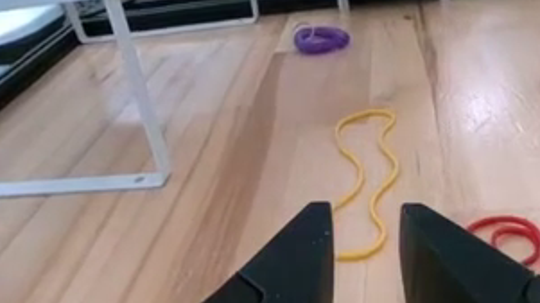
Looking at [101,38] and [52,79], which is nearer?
[52,79]

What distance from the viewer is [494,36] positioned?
483mm

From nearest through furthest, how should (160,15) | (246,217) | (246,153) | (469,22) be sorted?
1. (246,217)
2. (246,153)
3. (469,22)
4. (160,15)

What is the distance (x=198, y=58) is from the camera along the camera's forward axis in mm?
575

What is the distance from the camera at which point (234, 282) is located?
7.5 centimetres

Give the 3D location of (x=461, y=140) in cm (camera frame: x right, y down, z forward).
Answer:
(12.1, -0.7, 35.6)

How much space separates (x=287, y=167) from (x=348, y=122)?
0.06 m

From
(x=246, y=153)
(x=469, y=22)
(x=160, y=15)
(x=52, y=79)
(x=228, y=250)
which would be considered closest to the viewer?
(x=228, y=250)

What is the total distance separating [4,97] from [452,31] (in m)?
0.42

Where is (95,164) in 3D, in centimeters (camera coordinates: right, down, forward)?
(-12.3, 0.9, 42.4)

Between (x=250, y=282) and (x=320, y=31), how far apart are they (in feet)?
1.62

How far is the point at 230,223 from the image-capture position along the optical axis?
333mm

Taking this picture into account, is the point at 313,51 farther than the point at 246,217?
Yes

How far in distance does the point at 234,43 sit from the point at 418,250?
522 mm

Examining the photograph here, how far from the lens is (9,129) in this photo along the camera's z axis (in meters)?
0.51

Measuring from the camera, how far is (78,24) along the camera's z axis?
26.79 inches

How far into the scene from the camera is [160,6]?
2.286 feet

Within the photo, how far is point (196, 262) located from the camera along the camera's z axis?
309 mm

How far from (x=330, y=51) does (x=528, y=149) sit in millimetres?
233

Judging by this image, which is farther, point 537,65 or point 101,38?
point 101,38

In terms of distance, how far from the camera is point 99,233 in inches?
13.81

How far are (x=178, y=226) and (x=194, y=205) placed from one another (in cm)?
2.0

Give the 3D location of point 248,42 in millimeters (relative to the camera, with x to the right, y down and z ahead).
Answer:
(-21, -111, 590)
